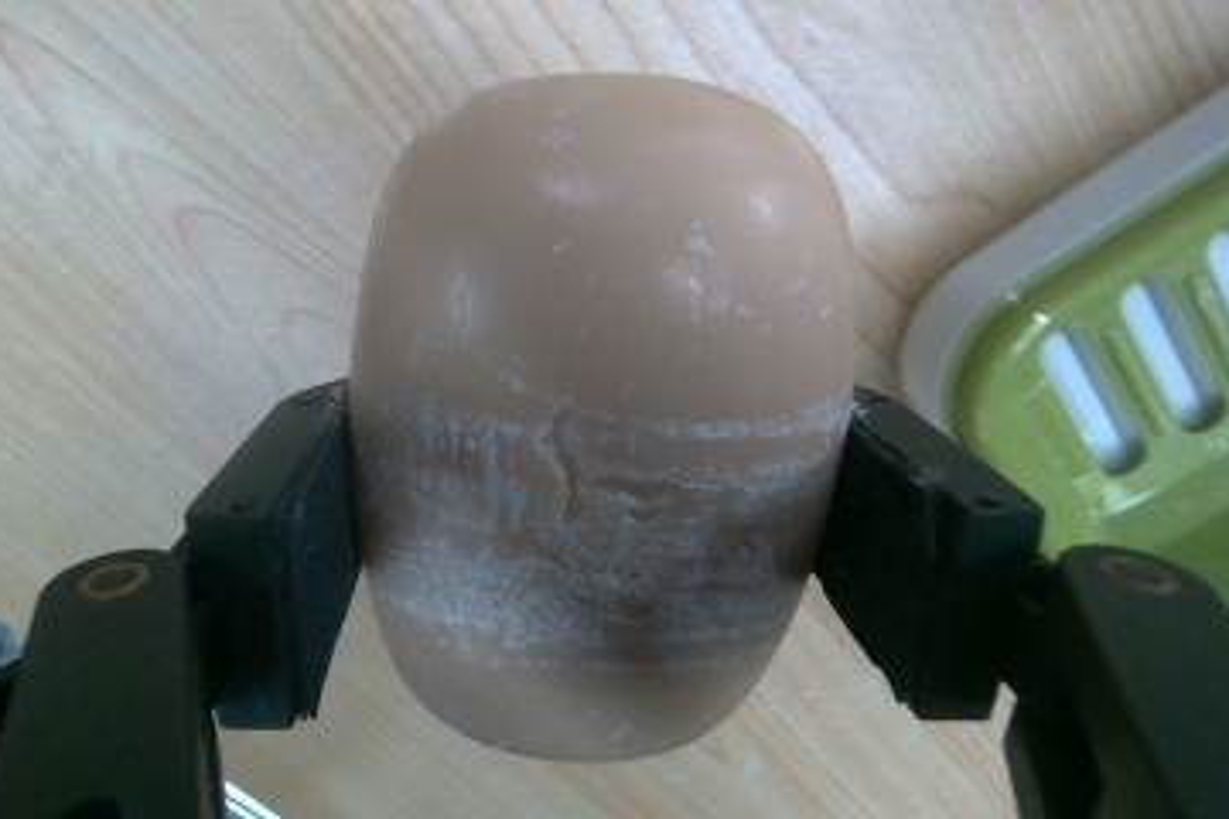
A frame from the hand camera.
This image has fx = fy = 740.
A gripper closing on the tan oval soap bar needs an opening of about 5.7 centimetres.
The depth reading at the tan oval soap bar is 7.4 centimetres.
